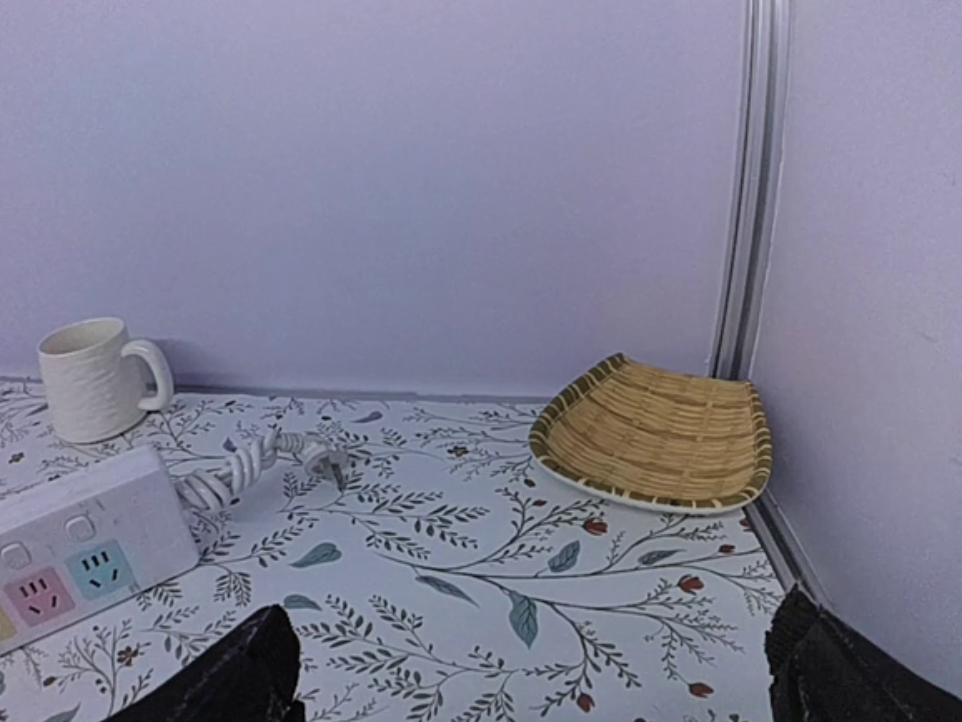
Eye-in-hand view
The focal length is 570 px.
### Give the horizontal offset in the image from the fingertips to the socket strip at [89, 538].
It's 234 mm to the left.

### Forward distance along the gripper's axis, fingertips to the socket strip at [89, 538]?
Something like 103 mm.

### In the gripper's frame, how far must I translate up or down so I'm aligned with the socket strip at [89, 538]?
Move 100 mm down.

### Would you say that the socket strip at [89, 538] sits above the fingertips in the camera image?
Yes.

